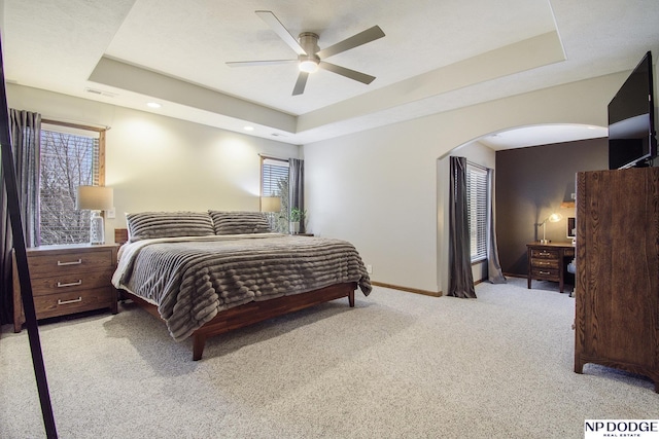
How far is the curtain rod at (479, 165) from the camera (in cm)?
532.8
